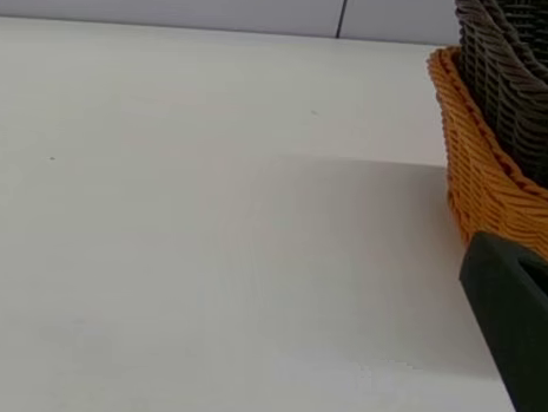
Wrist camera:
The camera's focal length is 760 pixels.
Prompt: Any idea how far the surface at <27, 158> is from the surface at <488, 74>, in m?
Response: approx 0.287 meters

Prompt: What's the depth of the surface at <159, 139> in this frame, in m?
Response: That's 0.552 meters.

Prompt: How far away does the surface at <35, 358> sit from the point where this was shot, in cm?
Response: About 35.8 centimeters.

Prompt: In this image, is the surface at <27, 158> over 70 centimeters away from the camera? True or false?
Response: False.

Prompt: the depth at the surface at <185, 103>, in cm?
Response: About 60.3 centimeters from the camera.

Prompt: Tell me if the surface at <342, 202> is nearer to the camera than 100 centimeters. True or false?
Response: True.

